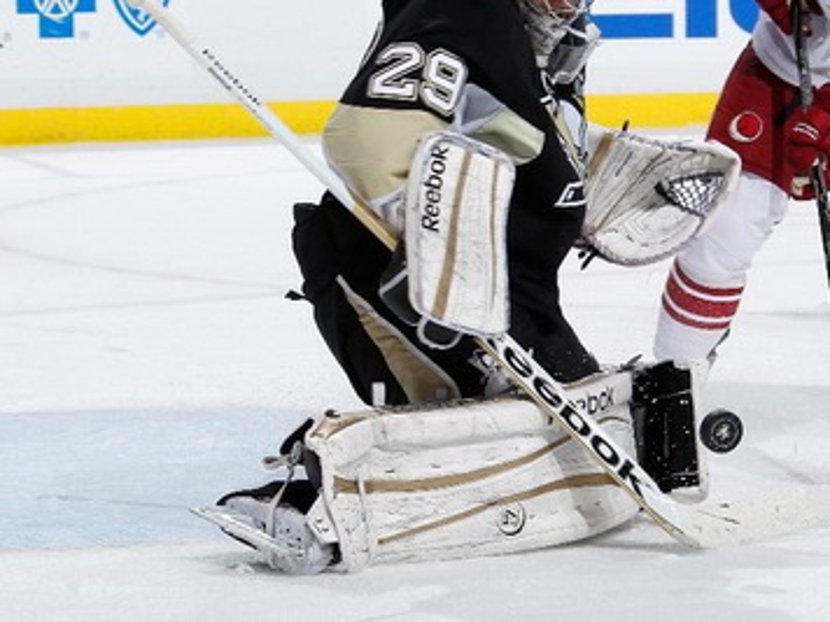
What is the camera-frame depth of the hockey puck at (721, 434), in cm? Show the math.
Opposite edges: (721, 408), (721, 454)
Real span across the line of sight ≈ 6.2 cm
Span in pixels = 454 − 408 = 46 px
Focal length ≈ 4740 px
Distance from the camera = focal length × real span / span in pixels = 4740 × 6.2 / 46 = 638.9 cm
